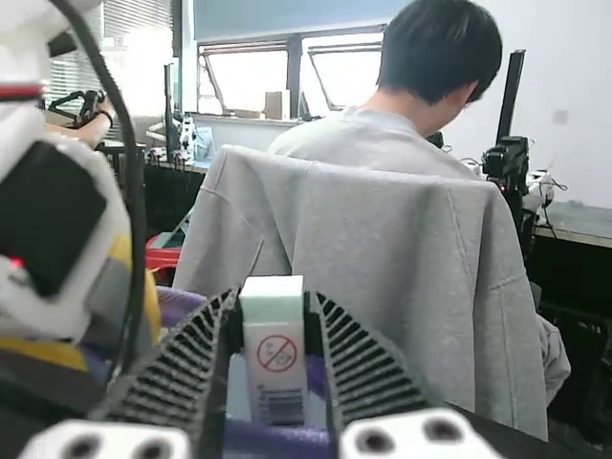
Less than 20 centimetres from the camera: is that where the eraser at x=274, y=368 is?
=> yep
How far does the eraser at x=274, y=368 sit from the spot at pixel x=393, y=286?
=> 47.3 centimetres
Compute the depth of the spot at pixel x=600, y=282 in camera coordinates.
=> 126.5 centimetres
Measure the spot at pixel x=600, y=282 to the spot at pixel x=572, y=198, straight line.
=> 39.7 centimetres
